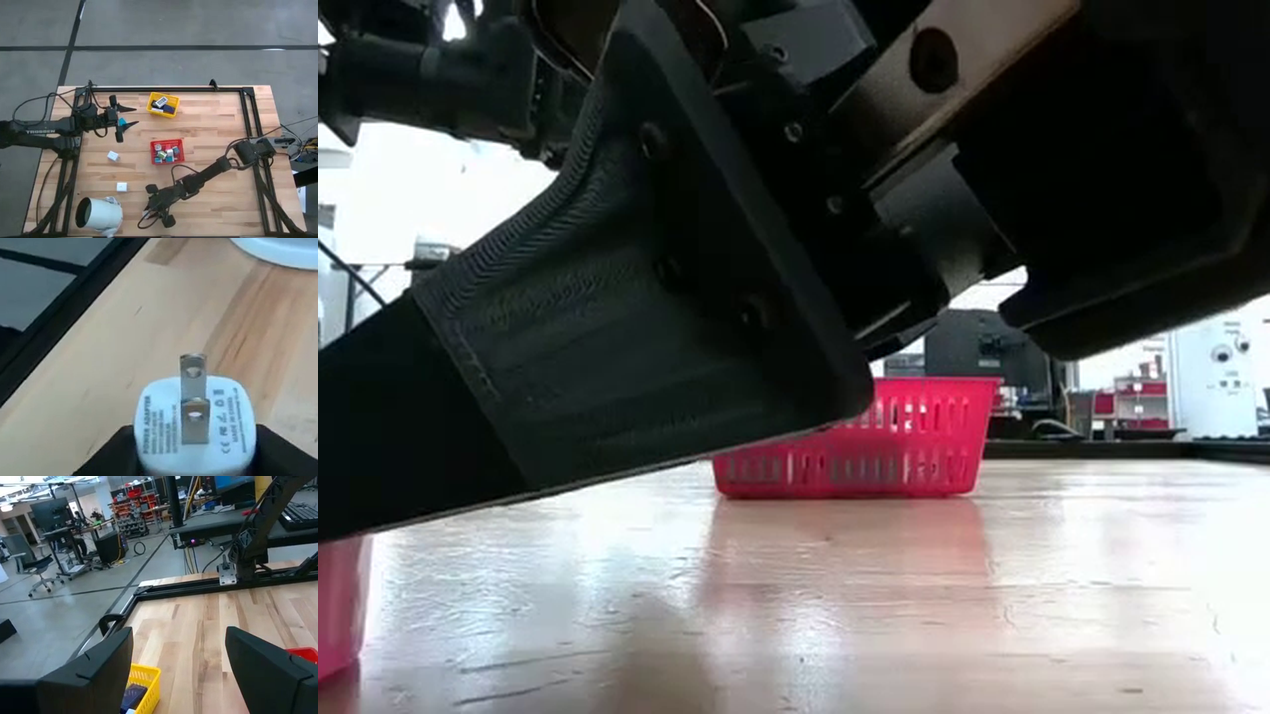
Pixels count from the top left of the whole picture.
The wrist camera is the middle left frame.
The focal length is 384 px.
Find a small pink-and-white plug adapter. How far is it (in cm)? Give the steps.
Pixel: (195, 438)
Edge pixels: (135, 439), (255, 439)
Size in pixels = 255 − 135 = 120 px
Physical size ≈ 2.9 cm
Distance = focal length × physical size / size in pixels = 384 × 2.9 / 120 = 9.3 cm
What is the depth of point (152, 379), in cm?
15.2
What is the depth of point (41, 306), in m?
1.55
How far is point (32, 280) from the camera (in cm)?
168.3
